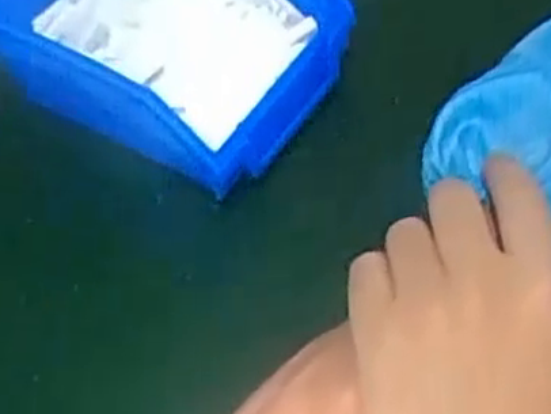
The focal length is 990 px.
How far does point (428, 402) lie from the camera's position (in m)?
0.304

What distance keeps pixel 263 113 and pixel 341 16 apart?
5.9 cm

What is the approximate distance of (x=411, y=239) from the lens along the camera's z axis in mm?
334

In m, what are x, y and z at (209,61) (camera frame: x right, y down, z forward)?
(-0.029, -0.064, 0.446)

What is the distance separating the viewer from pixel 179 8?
0.452 m

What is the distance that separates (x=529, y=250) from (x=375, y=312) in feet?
0.183

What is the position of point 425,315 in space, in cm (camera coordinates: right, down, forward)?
(4.7, 3.4, 30.3)

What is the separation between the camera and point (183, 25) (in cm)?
45.0

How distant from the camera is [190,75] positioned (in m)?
0.442

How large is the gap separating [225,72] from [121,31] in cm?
5.0

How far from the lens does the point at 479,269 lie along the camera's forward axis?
1.036ft

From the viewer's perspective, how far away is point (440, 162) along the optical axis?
395mm

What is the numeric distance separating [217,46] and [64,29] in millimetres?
72

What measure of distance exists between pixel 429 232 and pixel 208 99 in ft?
0.486

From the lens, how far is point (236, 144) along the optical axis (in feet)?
1.355

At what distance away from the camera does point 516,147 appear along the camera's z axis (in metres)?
0.369

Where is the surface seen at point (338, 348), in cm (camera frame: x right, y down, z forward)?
(2.2, 5.0, 34.5)
